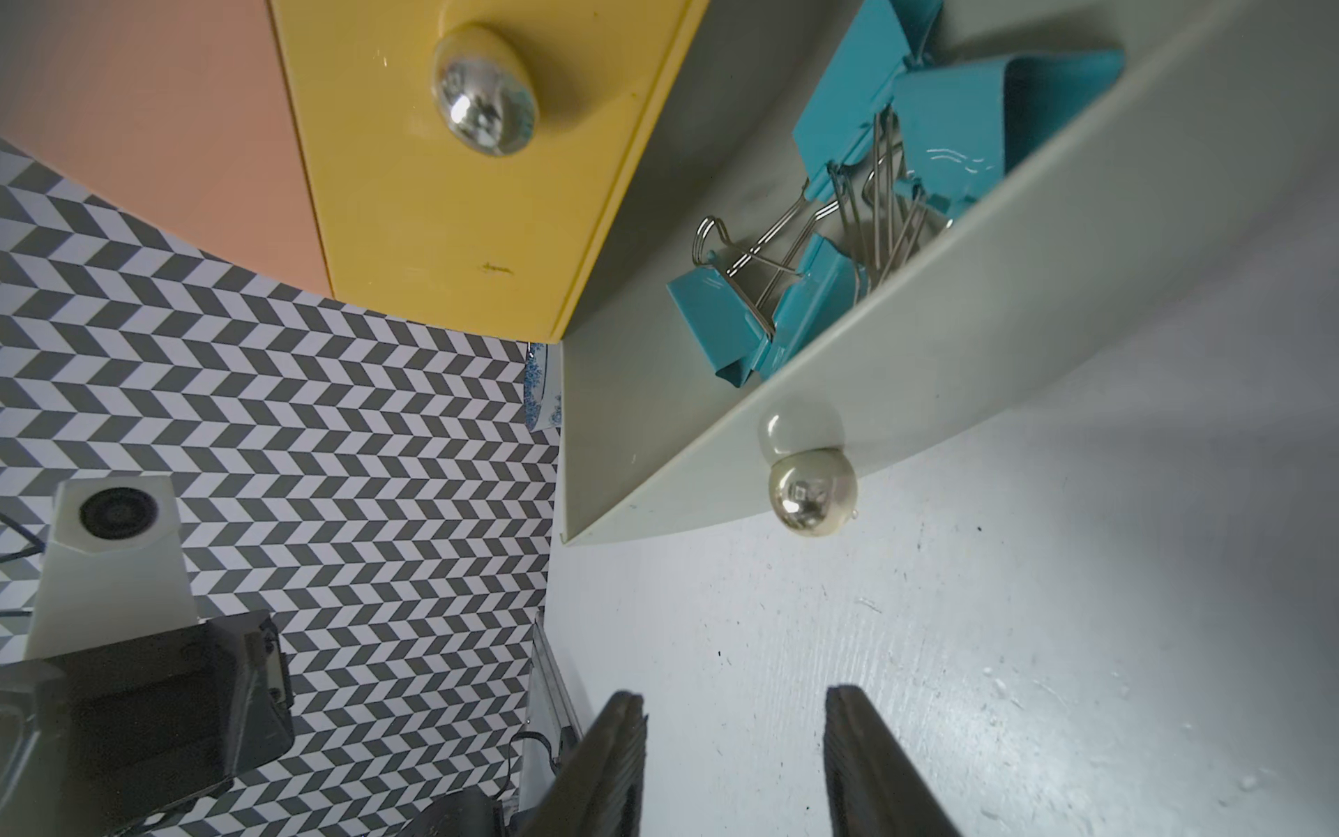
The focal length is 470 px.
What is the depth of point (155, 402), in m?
0.460
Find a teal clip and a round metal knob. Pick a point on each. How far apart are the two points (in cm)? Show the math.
Teal clip: at (978, 114), depth ≈ 8.6 cm
Round metal knob: at (481, 79), depth ≈ 9.4 cm
Gap across the image ≈ 9.6 cm
Depth gap = 9.4 − 8.6 = 0.8 cm
Distance = √(gap across the image² + depth gap²) = √(9.6² + 0.8²) = 9.6 cm
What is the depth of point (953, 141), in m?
0.093
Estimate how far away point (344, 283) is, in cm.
16.5
